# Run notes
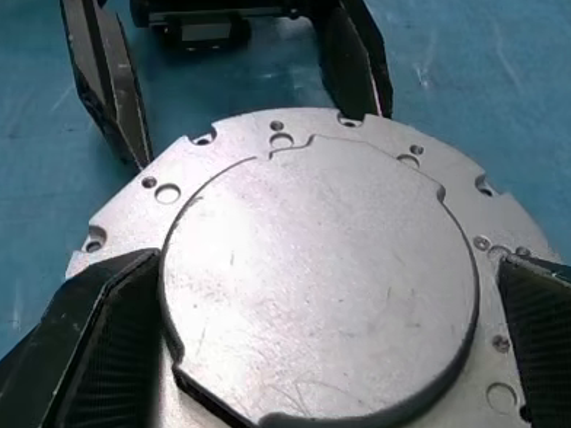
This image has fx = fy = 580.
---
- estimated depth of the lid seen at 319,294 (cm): 9.6
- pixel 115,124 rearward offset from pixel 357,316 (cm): 6.0
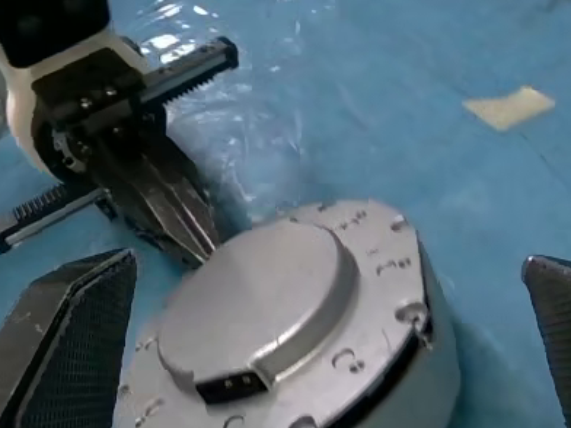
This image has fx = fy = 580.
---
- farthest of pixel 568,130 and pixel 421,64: pixel 421,64
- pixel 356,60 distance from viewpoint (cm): 31.7
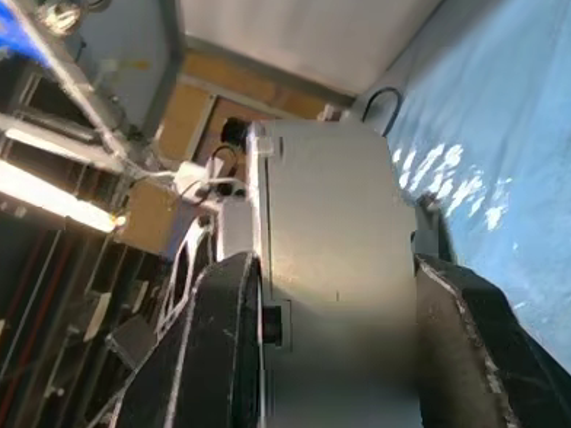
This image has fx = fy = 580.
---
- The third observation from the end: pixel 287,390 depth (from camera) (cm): 8.6
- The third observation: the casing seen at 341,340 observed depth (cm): 9.0
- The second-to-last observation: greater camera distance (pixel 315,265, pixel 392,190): pixel 392,190
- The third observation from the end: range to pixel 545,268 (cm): 9.1
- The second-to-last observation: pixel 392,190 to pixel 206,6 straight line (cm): 29.3
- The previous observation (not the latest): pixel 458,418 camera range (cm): 16.0
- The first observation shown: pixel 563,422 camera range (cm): 8.2
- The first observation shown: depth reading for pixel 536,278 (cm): 9.1
